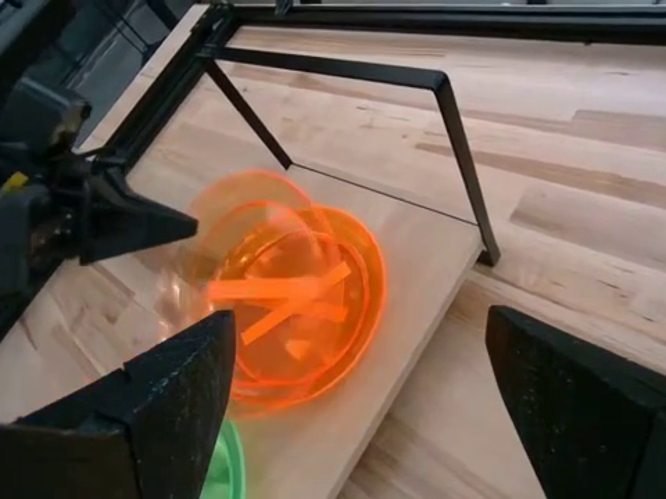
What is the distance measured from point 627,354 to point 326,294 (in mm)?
197

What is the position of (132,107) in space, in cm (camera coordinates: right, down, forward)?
(-33.0, -23.4, 73.3)

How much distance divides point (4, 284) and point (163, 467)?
221mm

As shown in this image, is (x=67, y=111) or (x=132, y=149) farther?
(x=132, y=149)

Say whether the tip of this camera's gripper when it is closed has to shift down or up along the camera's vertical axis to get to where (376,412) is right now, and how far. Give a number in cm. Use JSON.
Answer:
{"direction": "down", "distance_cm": 8.3}

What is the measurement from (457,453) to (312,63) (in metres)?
0.259

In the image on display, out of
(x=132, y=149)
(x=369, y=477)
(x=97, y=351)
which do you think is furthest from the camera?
(x=132, y=149)

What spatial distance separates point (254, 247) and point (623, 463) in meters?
0.335

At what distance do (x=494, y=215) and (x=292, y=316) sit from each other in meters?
0.179

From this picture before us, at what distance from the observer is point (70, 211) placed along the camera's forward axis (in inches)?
11.24

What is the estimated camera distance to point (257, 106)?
0.580 m

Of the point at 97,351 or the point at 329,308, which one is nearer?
the point at 329,308

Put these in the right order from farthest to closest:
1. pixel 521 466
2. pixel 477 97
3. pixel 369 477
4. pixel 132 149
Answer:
pixel 132 149, pixel 477 97, pixel 369 477, pixel 521 466

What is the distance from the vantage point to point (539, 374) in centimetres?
8.4

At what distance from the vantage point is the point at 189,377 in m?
0.077

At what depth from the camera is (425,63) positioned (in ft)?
1.571

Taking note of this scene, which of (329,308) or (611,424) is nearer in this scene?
(611,424)

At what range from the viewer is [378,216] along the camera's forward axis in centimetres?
35.4

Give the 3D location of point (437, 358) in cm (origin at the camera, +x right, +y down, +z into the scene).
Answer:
(7.6, 7.9, 33.0)

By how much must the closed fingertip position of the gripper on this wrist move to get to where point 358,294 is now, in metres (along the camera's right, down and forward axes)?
(0.011, 0.013, 0.214)

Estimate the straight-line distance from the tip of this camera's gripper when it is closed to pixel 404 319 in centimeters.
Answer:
20.1

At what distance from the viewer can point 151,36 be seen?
3053 mm

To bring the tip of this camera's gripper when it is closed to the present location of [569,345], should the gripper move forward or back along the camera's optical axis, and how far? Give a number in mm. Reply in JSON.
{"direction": "back", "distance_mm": 26}

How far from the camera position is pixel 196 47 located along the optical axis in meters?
0.700

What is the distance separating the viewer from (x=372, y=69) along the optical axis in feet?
0.736

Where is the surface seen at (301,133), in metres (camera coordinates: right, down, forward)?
(-0.036, -0.132, 0.515)

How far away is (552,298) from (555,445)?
260 millimetres
